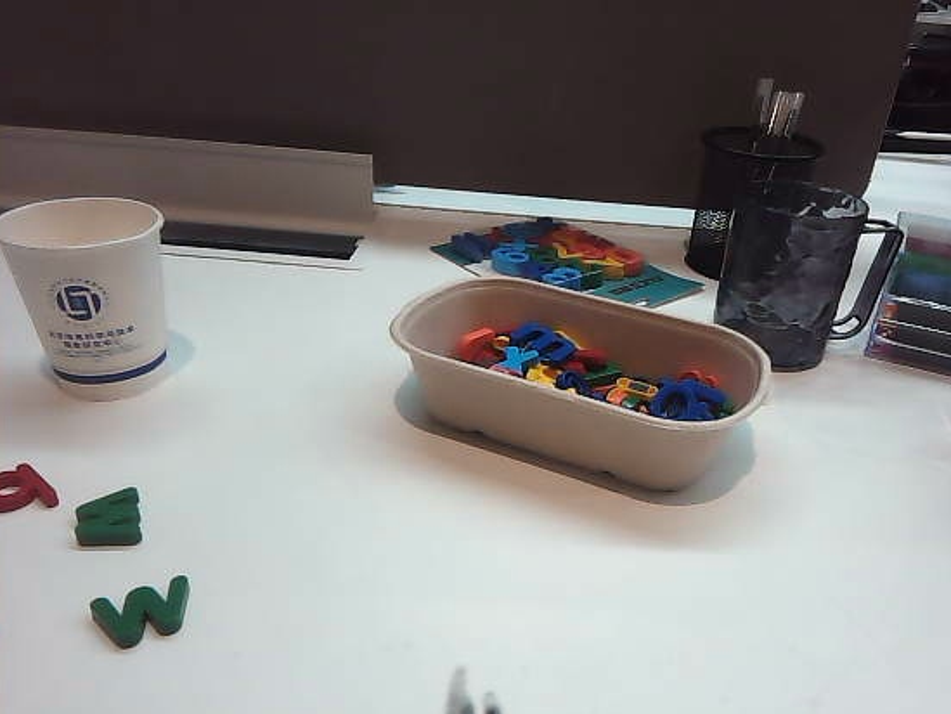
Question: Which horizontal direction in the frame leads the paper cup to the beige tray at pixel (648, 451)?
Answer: Right.

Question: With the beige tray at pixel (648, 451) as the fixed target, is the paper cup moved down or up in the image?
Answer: Down.

